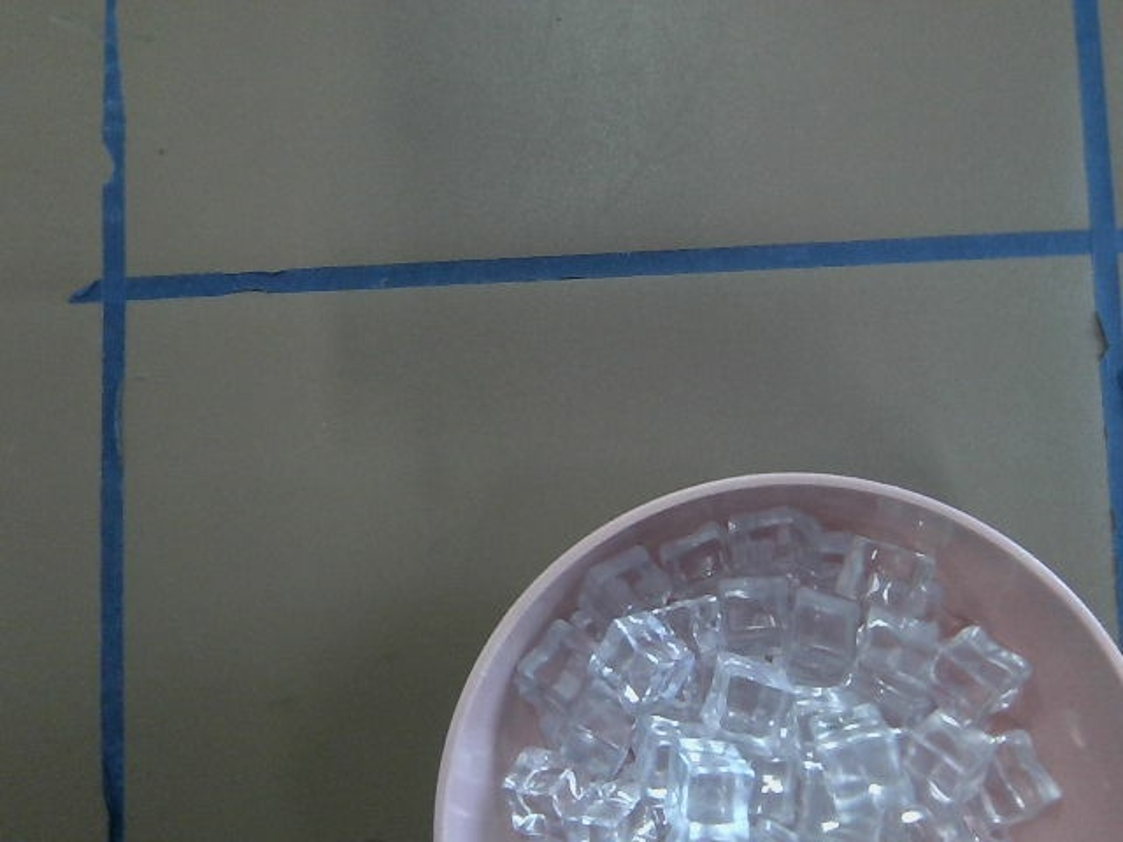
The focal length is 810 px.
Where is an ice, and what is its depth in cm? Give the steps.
Position in the image: (825, 618)
Endpoints: (813, 684), (830, 594)
Size in the image = sqrt((830 - 813)**2 + (684 - 594)**2) = 92 px
Physical size ~ 2.9 cm
Depth = focal length * physical size / size in the image = 810 * 2.9 / 92 = 25.5 cm
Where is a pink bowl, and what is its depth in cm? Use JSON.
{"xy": [1001, 586], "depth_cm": 24.6}
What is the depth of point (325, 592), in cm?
33.2
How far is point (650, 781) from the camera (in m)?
0.26
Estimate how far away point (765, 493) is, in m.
0.24
